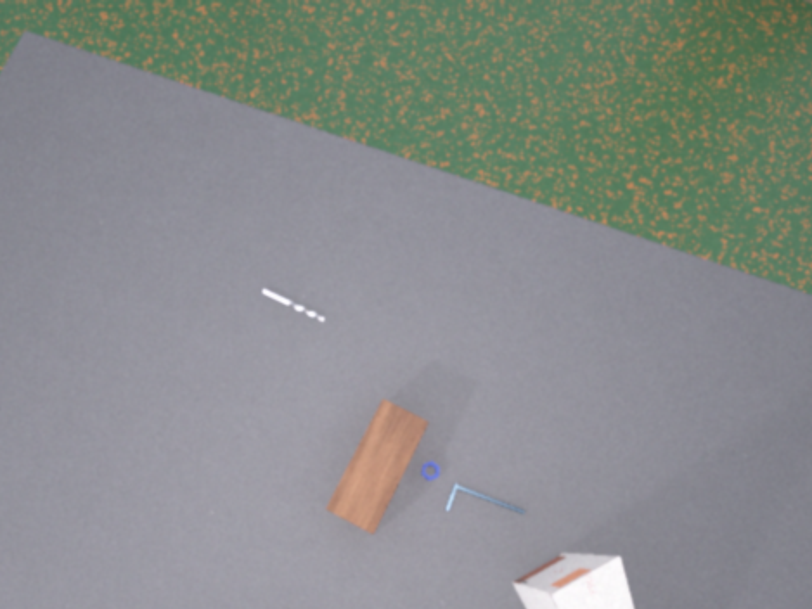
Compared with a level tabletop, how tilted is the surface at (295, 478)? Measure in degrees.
0
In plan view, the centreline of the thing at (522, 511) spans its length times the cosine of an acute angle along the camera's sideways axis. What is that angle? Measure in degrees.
20
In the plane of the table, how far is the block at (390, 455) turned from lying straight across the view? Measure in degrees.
63
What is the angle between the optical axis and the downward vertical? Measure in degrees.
18
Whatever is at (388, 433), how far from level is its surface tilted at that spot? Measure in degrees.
0
